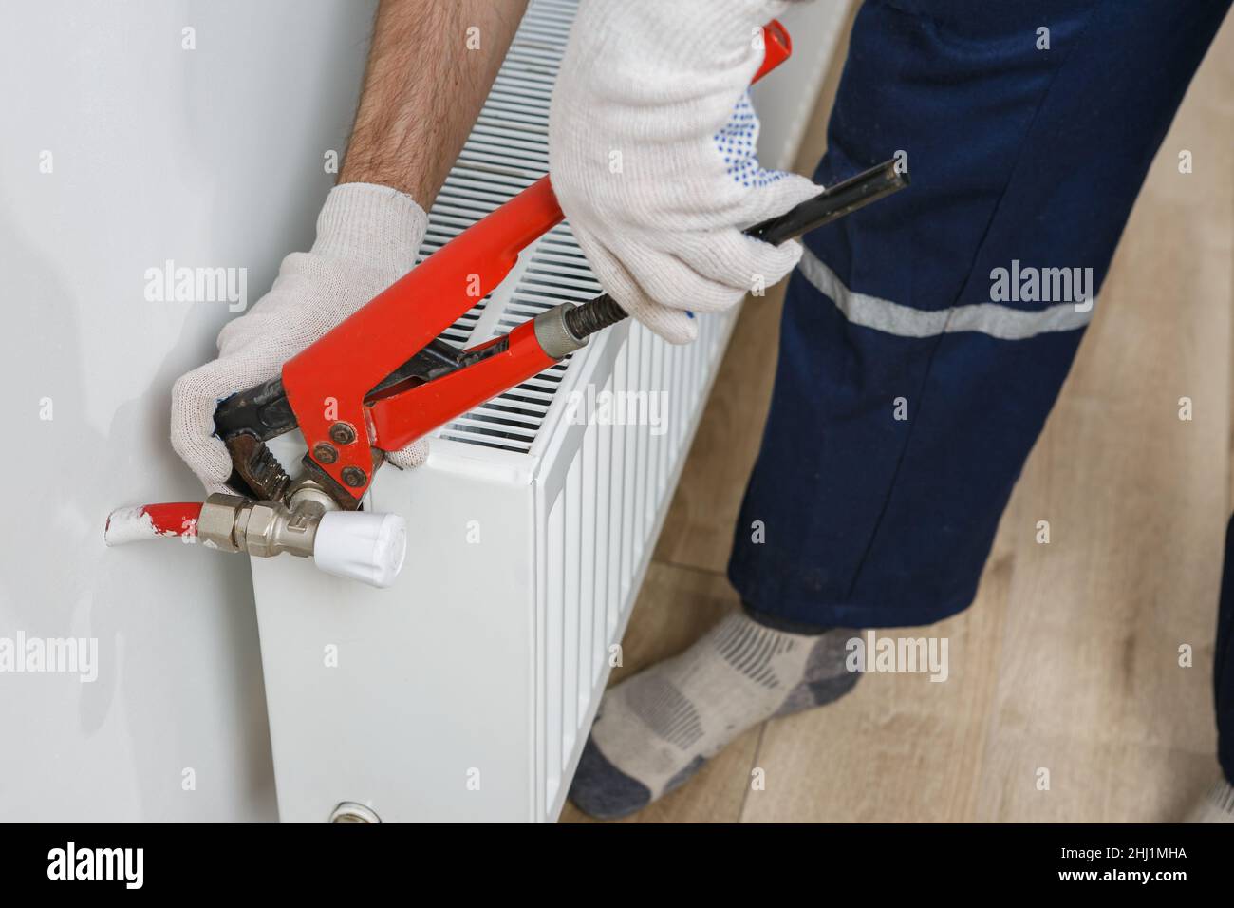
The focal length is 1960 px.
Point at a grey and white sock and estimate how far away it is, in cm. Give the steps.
Pixel: (701, 709)
Endpoints: (570, 788), (851, 630)
Size in the image = √((851 - 570)² + (788 - 630)²) = 322 px
Physical size ≈ 25.7 cm
Distance = focal length · physical size / size in the image = 1960 · 25.7 / 322 = 156.4 cm
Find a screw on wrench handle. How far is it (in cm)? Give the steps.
Pixel: (770, 234)
Endpoints: (568, 328), (906, 172)
Size in the image = √((906 - 568)² + (328 - 172)²) = 372 px
Physical size ≈ 17.9 cm
Distance = focal length · physical size / size in the image = 1960 · 17.9 / 372 = 94.3 cm
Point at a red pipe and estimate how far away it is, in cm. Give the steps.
Pixel: (152, 521)
Endpoints: (103, 530), (200, 514)
Size in the image = √((200 - 103)² + (530 - 514)²) = 98 px
Physical size ≈ 5.1 cm
Distance = focal length · physical size / size in the image = 1960 · 5.1 / 98 = 102.0 cm
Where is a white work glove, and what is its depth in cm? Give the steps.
Pixel: (300, 314)
Endpoints: (181, 455), (403, 196)
Size in the image = √((403 - 181)² + (455 - 196)²) = 341 px
Physical size ≈ 18.4 cm
Distance = focal length · physical size / size in the image = 1960 · 18.4 / 341 = 105.8 cm
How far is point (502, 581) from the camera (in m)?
1.073
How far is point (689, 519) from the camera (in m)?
1.783
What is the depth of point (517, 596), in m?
1.078
